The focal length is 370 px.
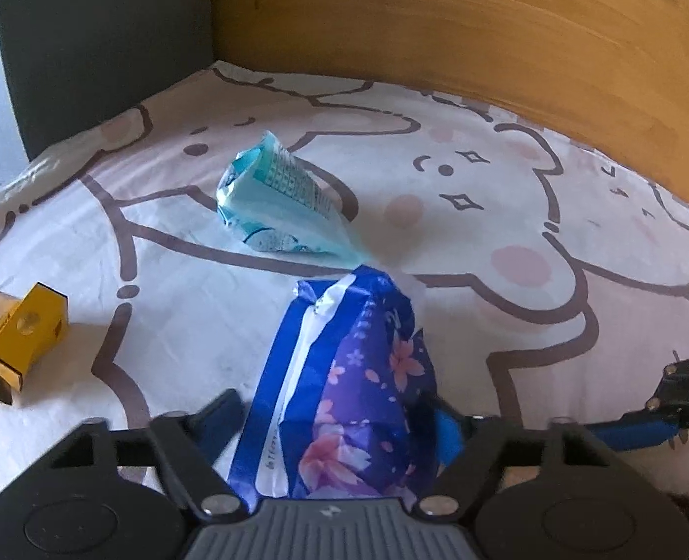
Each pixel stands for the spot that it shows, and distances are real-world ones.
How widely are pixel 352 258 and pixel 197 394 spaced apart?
11.2 cm

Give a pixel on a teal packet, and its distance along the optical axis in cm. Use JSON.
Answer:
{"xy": [277, 203], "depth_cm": 18.7}

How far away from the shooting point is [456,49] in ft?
1.317

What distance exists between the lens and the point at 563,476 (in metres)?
0.060

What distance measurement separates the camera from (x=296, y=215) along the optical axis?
0.193m

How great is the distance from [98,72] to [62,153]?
0.109 metres

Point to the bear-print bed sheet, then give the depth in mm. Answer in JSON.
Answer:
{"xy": [504, 228], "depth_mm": 267}

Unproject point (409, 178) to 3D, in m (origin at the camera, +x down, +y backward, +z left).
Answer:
(-0.087, -0.306, -0.056)

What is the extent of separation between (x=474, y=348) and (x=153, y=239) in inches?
8.35

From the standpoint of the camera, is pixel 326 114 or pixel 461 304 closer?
pixel 461 304

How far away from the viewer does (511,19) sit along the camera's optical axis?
345mm

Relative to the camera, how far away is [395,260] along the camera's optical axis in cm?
22.8

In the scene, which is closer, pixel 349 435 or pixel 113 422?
pixel 349 435

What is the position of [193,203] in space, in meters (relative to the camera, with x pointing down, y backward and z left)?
(-0.059, -0.256, 0.112)

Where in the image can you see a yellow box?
(0, 341)

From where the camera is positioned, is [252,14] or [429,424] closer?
[429,424]

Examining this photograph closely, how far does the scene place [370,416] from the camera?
10.5cm

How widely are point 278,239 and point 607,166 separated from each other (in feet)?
1.495

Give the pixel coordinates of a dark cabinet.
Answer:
(99, 25)

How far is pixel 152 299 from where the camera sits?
0.188m

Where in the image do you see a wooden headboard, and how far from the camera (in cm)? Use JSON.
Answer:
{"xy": [479, 25], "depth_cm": 36.8}

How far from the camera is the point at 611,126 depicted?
0.375 metres
